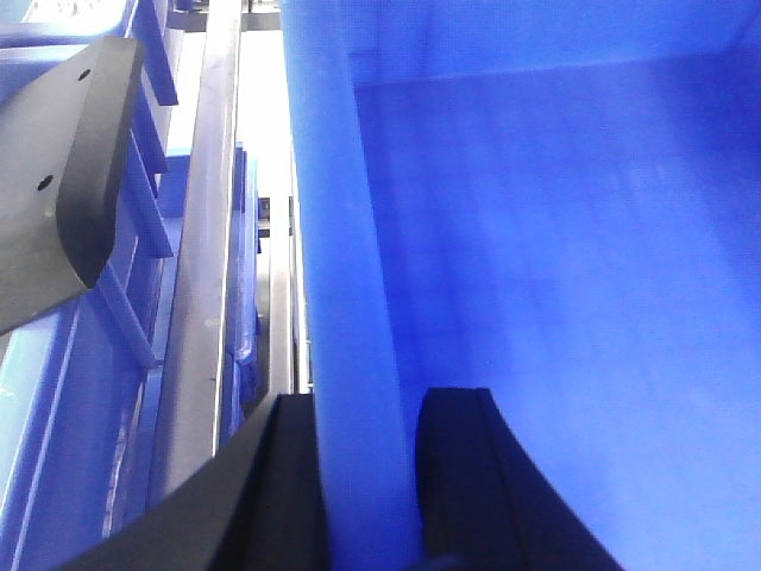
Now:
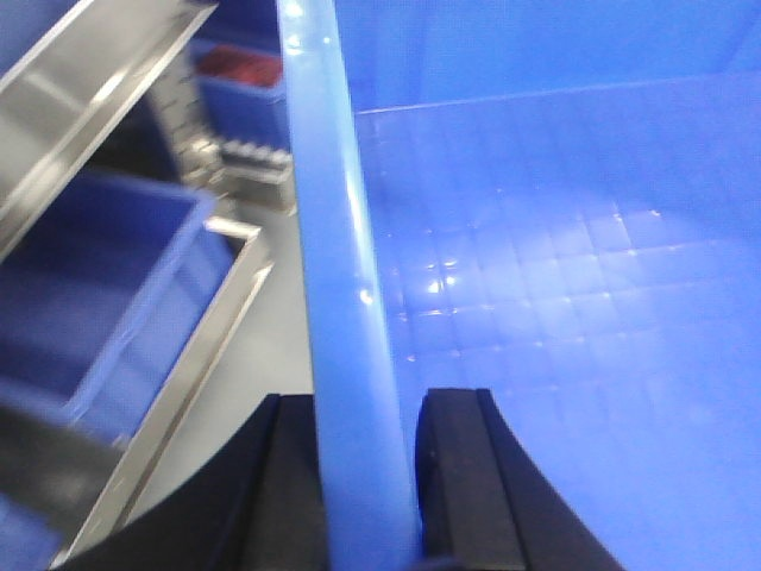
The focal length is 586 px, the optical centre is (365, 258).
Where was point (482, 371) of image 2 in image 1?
[552, 472]
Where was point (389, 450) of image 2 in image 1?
moved
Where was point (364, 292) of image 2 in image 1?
moved
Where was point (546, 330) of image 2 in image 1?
[623, 426]
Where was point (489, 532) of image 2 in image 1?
on the gripper
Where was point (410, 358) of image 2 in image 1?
hidden
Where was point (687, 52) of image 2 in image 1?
out of view
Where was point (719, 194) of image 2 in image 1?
out of view
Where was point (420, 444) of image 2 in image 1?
on the gripper
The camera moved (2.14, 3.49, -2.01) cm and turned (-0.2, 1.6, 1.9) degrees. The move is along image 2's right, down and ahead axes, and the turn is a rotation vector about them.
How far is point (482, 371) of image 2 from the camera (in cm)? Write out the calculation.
In image 1: (552, 472)
Lens distortion: small
Without the rotation = (552, 472) rotated by (0.2, -1.6, -1.9) degrees = (541, 462)
Shift in y = 462 - 371 = 91 px
Pixels from centre = 462 - 258 = 204 px
Depth = (focal length * move down - pixels from centre * move ahead) / shift = (586 * 3.49 - 204 * (-2.01)) / 91 = (2045.14 - (-410.04)) / 91 = 2455.18 / 91 = 27.0 cm
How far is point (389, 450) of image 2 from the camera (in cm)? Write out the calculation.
In image 1: it moved, so can't triangulate
Estimated depth ≈ 9.2 cm
